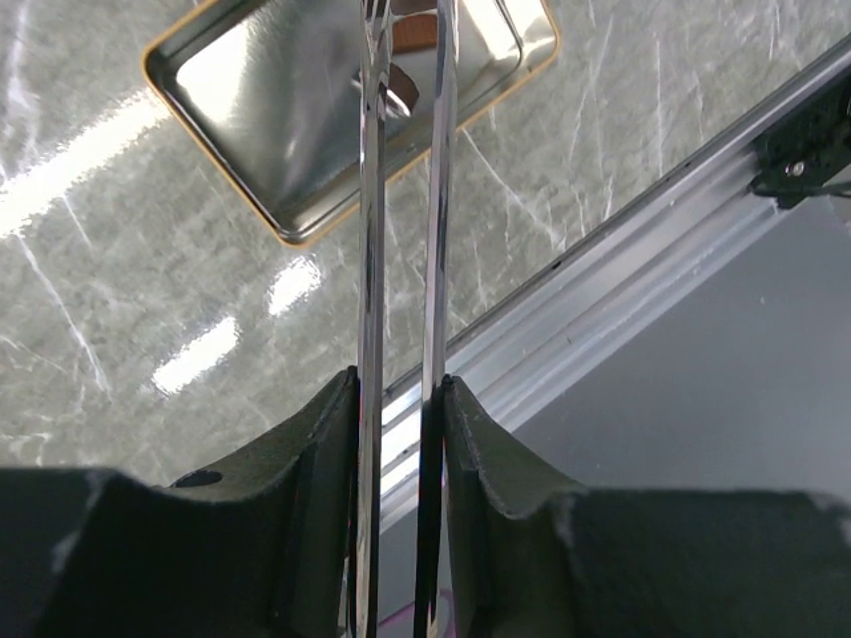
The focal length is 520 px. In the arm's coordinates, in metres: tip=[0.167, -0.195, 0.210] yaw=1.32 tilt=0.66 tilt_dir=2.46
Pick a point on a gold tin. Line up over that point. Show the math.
Gold tin: pixel (254, 93)
Spot straight below the gripper: (318, 263)
Gap right in the picture ≈ -0.033 m
Gap up in the picture ≈ 0.099 m
Picture right, in the arm's axes = (cos(yaw), sin(yaw)) = (cos(1.32), sin(1.32)) = (0.248, 0.969)
Picture up, in the arm's axes = (-sin(yaw), cos(yaw)) = (-0.969, 0.248)
Move = gap right × picture right + gap up × picture up = -0.033 × (0.248, 0.969) + 0.099 × (-0.969, 0.248) = (-0.104, -0.007) m
Goal = tip + move = (0.167, -0.195) + (-0.104, -0.007) = (0.063, -0.202) m
Length of the move = √((-0.104)² + (-0.007)²) = 0.104 m
Lined up before the move (within 0.02 m)? 0.104 ≥ 0.02, so no
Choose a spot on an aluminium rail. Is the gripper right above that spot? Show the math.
Aluminium rail: pixel (625, 266)
Spot straight below the gripper: (318, 263)
Gap right in the picture ≈ 0.234 m
Gap up in the picture ≈ -0.011 m
Picture right, in the arm's axes = (cos(yaw), sin(yaw)) = (cos(1.32), sin(1.32)) = (0.248, 0.969)
Picture up, in the arm's axes = (-sin(yaw), cos(yaw)) = (-0.969, 0.248)
Move = gap right × picture right + gap up × picture up = 0.234 × (0.248, 0.969) + (-0.011) × (-0.969, 0.248) = (0.069, 0.224) m
Goal = tip + move = (0.167, -0.195) + (0.069, 0.224) = (0.236, 0.029) m
Length of the move = √(0.069² + 0.224²) = 0.234 m
Lined up (within 0.02 m)? 0.234 ≥ 0.02, so no
